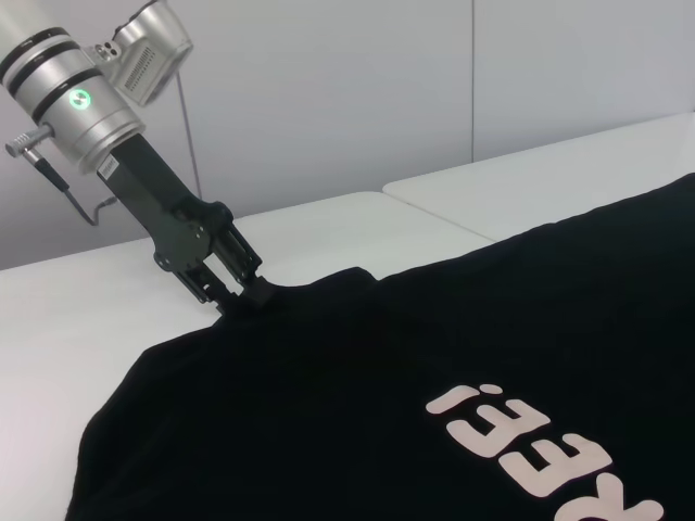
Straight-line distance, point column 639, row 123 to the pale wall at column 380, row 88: 0.431 metres.
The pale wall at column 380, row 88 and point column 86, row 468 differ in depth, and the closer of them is point column 86, row 468.
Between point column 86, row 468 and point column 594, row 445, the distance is 0.275 metres.
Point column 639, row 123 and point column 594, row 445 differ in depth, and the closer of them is point column 594, row 445.
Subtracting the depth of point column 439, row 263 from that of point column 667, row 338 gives -0.140 metres.
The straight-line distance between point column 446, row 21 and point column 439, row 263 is 0.436 metres.
